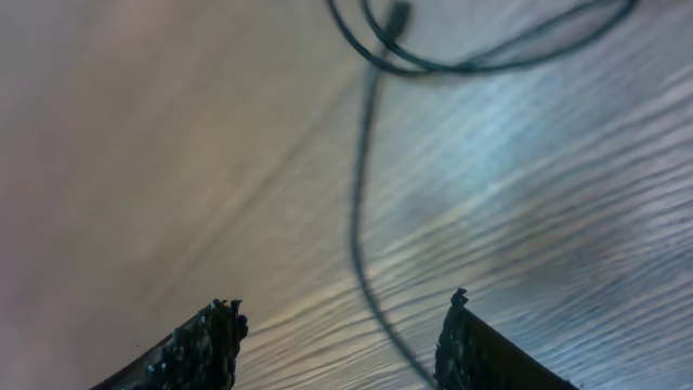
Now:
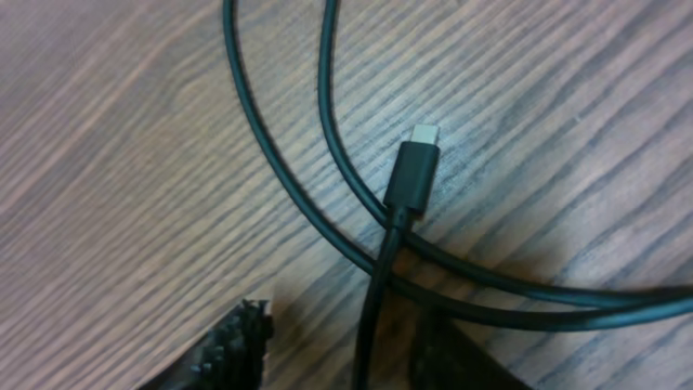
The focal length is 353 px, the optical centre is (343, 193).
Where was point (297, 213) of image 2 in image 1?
[347, 44]
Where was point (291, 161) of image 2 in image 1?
[346, 18]
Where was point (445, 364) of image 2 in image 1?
on the gripper
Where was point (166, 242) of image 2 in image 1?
[285, 63]
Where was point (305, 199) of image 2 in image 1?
[351, 36]
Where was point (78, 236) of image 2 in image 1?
[244, 64]
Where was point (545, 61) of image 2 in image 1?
out of view
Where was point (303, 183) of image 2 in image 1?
[351, 28]
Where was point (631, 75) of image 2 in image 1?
out of view
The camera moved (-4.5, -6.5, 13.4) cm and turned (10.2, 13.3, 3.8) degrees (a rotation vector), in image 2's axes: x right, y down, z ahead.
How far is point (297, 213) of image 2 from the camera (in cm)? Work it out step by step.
In image 1: (347, 44)
Lens distortion: small
Without the rotation = (347, 44) rotated by (-10.2, -13.3, -3.8) degrees = (258, 114)
Parallax in y = 114 - 213 = -99 px
Pixels from centre = 114 - 193 = -79 px
Depth = (focal length * move down - pixels from centre * move ahead) / parallax = (353 * (-6.5) - (-79) * 13.4) / (-99) = (-2294.5 - (-1058.6)) / (-99) = -1235.9 / (-99) = 12.5 cm
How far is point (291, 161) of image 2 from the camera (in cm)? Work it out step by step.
In image 1: (346, 18)
Lens distortion: small
Without the rotation = (346, 18) rotated by (-10.2, -13.3, -3.8) degrees = (256, 90)
Parallax in y = 90 - 161 = -71 px
Pixels from centre = 90 - 193 = -103 px
Depth = (focal length * move down - pixels from centre * move ahead) / parallax = (353 * (-6.5) - (-103) * 13.4) / (-71) = (-2294.5 - (-1380.2)) / (-71) = -914.3 / (-71) = 12.9 cm
